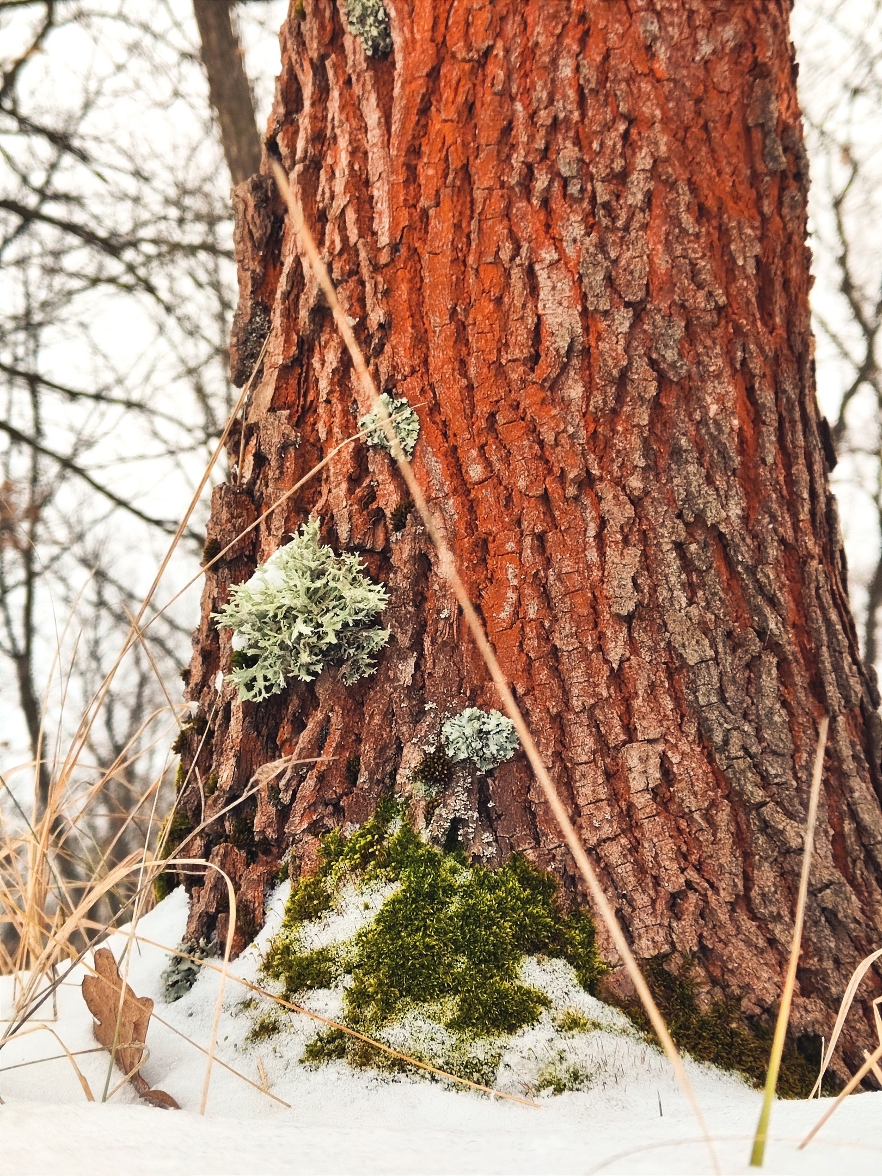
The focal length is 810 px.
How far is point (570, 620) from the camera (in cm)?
50.8
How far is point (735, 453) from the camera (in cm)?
52.6
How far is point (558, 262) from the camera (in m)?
0.515
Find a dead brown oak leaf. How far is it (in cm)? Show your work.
Location: (121, 1023)
Opposite edges: (96, 951), (154, 1106)
Size in pixels = sqrt((154 - 96)**2 + (1106 - 951)**2) = 165 px
Real size ~ 9.3 cm
Depth = focal length * real size / size in pixels = 810 * 9.3 / 165 = 45.7 cm
